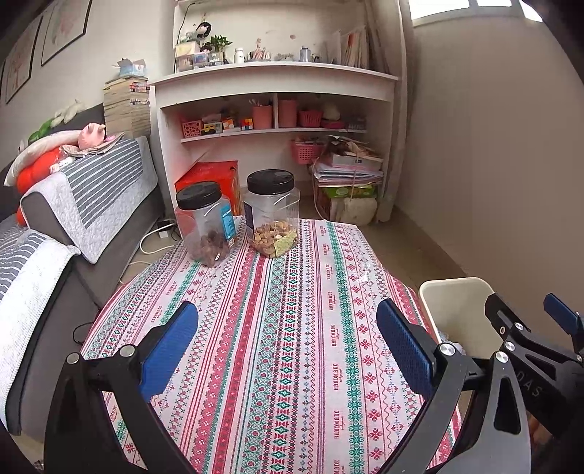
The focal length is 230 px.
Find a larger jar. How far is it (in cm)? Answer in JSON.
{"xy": [270, 199], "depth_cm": 41.2}
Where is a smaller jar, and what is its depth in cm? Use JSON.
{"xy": [205, 222], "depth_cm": 40.4}
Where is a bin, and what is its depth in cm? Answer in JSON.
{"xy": [453, 303], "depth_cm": 41.9}
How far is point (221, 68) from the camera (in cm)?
56.8
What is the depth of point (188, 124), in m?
0.928
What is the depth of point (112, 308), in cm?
34.0
